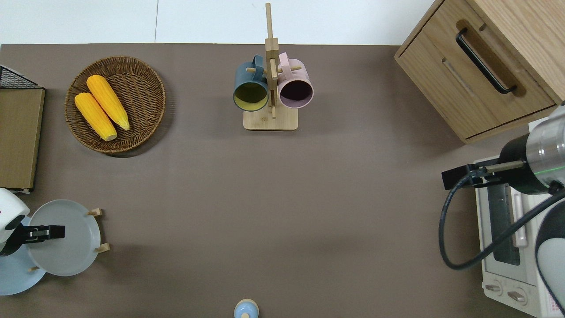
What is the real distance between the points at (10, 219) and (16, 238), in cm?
7.3
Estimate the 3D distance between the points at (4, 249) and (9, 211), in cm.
8.4
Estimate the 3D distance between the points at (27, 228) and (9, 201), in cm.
12.2
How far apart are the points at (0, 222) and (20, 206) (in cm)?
3.4
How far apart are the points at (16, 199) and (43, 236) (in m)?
0.107
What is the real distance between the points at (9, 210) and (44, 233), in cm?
10.5
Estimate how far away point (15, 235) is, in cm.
56.4
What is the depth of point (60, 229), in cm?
65.6
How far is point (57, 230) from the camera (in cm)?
63.9
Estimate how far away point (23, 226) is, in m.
0.588
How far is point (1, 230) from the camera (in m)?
0.510
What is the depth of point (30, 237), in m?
0.600
